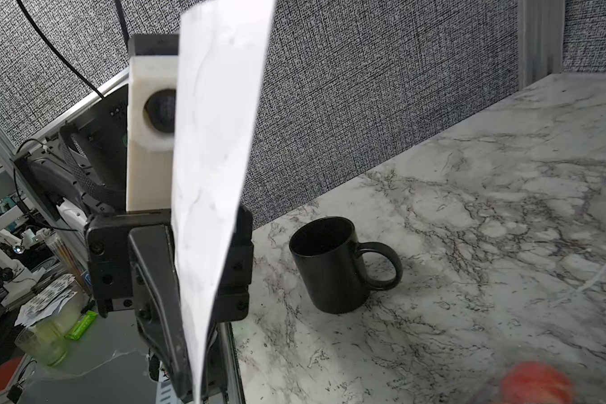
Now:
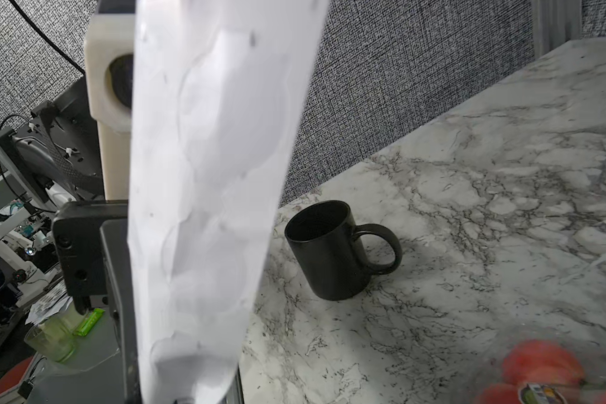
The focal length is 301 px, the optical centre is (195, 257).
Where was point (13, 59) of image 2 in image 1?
[14, 56]
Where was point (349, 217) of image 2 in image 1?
[354, 235]
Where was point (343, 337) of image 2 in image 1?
[345, 350]
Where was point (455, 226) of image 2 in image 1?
[450, 246]
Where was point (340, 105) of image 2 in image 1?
[338, 121]
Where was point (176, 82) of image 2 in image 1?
moved
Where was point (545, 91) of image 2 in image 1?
[530, 121]
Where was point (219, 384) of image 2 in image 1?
moved
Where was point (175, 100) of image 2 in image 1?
moved
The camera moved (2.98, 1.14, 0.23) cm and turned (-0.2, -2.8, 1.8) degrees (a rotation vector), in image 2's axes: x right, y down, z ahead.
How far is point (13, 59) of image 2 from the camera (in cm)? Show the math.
Match in image 1: (14, 56)
Lens distortion: small, but non-square pixels can throw off triangulation
Depth by eye ~ 62.6 cm
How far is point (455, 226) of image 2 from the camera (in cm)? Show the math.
Match in image 1: (450, 246)
Lens distortion: small
Corrected for the turn = (450, 246) rotated by (0.2, 2.8, -1.8) degrees = (476, 236)
Disparity in x = 476 - 455 = 21 px
Pixels from centre = 476 - 195 = 281 px
Depth = (focal length * move right - pixels from centre * move ahead) / disparity = (301 * 2.98 - 281 * 0.23) / 21 = (896.98 - 64.63) / 21 = 832.35 / 21 = 39.6 cm
